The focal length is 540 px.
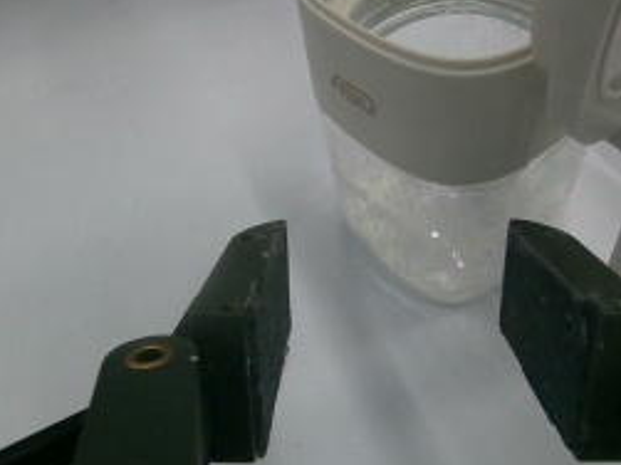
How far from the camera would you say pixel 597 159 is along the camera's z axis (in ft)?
0.69

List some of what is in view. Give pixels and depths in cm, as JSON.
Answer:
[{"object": "jar", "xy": [451, 127], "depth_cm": 11.9}]

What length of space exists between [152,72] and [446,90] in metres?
0.23

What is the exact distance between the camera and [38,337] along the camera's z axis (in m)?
0.21

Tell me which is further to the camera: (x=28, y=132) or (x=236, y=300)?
(x=28, y=132)

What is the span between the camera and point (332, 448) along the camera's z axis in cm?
16.6

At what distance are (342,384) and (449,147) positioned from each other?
9.1 cm

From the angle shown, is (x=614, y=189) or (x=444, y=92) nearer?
(x=444, y=92)

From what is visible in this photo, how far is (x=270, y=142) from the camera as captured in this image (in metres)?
0.25

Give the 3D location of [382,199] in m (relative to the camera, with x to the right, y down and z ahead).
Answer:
(0.022, -0.010, 0.164)

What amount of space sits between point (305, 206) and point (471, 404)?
0.336ft

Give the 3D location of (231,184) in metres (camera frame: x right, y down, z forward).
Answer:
(-0.034, -0.021, 0.239)

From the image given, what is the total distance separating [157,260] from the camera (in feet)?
0.73

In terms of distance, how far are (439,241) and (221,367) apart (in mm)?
105

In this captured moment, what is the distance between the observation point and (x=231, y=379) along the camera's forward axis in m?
0.07

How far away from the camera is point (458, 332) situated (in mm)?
179

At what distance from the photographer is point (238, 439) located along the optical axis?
0.246 ft

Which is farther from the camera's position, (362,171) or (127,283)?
(127,283)
